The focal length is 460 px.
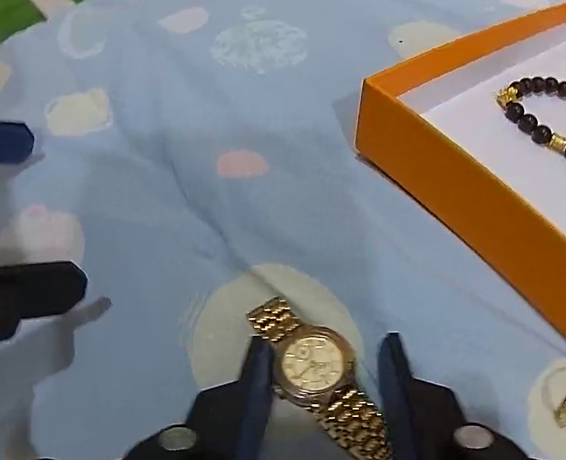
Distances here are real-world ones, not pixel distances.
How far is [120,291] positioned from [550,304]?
133 mm

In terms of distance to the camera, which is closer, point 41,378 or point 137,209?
point 41,378

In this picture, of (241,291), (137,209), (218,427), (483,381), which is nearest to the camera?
(218,427)

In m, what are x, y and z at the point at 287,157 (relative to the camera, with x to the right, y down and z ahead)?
(0.001, -0.027, 0.171)

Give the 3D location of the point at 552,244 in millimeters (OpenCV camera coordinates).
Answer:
(73, 4, 110)

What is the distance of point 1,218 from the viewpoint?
16.1 centimetres

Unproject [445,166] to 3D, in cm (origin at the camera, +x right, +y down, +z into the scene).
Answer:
(4.9, -2.0, 13.4)

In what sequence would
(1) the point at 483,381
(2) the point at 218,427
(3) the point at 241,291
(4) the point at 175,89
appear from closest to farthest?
(2) the point at 218,427, (1) the point at 483,381, (3) the point at 241,291, (4) the point at 175,89

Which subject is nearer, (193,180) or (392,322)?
(392,322)

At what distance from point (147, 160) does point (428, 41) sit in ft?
0.505

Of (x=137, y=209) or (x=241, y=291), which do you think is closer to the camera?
(x=241, y=291)

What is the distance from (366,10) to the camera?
0.787 feet

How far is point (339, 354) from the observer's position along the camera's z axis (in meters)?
0.124

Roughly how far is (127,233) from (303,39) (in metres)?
0.135

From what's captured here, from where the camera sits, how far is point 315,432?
111 mm

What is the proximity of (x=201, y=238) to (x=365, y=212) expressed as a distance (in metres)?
0.055

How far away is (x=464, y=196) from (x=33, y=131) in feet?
0.611

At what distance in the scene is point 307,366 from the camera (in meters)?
0.123

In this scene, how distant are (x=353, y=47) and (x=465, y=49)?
6.2 cm

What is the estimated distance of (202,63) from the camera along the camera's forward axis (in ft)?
0.693

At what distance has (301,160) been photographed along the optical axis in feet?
0.555

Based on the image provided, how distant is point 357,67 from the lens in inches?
8.07

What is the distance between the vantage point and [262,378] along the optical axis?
104 millimetres
